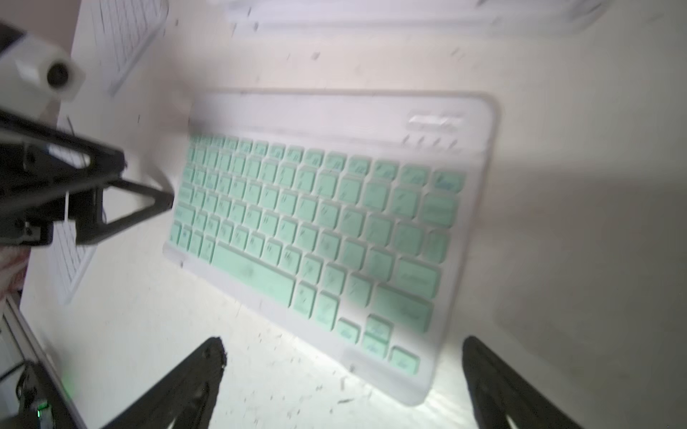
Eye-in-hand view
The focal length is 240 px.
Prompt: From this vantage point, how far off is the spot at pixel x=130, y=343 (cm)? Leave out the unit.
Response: 24.9

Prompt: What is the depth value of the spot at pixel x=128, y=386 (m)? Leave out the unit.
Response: 0.244

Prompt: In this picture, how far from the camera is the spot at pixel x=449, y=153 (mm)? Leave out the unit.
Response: 128

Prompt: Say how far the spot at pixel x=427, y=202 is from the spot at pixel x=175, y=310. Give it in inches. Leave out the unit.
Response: 9.2

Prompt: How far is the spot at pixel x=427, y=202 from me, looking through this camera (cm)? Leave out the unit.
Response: 13.1

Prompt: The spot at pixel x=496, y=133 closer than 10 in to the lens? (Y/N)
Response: Y

